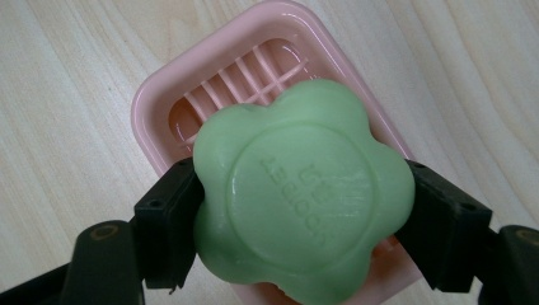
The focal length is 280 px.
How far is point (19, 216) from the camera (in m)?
0.143
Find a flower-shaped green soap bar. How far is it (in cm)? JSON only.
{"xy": [309, 186], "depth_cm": 7.0}
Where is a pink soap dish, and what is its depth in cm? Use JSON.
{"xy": [273, 50], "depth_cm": 11.3}
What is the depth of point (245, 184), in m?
0.071
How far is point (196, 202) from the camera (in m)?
0.080
